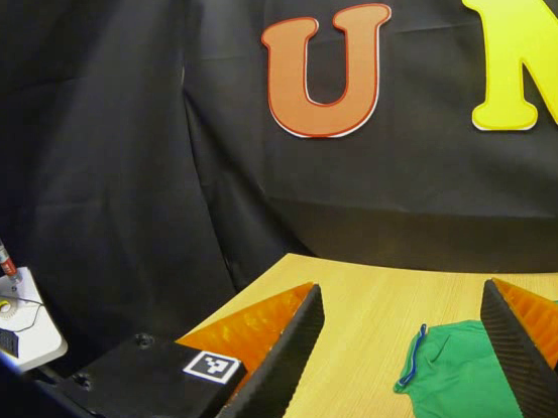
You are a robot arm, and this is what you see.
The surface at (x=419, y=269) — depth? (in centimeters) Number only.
61.1
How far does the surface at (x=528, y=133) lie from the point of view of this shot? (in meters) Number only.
0.375
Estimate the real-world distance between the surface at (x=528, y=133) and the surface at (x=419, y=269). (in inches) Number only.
14.9
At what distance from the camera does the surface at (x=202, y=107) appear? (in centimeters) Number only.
78.8
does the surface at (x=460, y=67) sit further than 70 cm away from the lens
nope
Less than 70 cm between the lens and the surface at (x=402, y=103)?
yep
